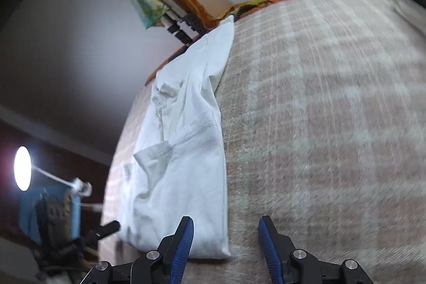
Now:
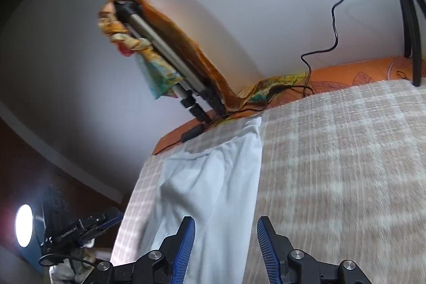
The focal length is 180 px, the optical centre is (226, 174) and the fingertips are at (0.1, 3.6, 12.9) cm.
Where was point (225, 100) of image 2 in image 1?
[204, 24]
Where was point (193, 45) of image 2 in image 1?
out of view
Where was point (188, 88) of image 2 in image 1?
[173, 16]
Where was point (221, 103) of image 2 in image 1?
[201, 25]
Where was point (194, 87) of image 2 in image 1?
[178, 14]
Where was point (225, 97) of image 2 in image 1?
[205, 21]
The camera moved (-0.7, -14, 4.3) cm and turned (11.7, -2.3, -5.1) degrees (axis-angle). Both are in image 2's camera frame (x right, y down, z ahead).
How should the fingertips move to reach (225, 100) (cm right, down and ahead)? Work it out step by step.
Match in image 1: (204, 24)
Lens distortion: too large to triangulate
Depth by eye: about 30.8 cm
Right of the camera: about -0.4 cm
Down from the camera: about -13.5 cm
From the fingertips = (right, down, depth) - fingertips = (-0.4, -13.5, 30.8) - (0.1, 3.6, 12.9) = (-0.5, -17.1, 17.9) cm
Is that point where the fingertips would close? no
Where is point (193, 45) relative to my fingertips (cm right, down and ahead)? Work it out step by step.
Match in image 1: out of view, so can't triangulate
Depth by eye: about 23.0 cm
Right of the camera: about -5.4 cm
Down from the camera: about -20.8 cm
From the fingertips = (right, down, depth) - fingertips = (-5.4, -20.8, 23.0) - (0.1, 3.6, 12.9) = (-5.5, -24.4, 10.1) cm
Is that point where the fingertips would close? no
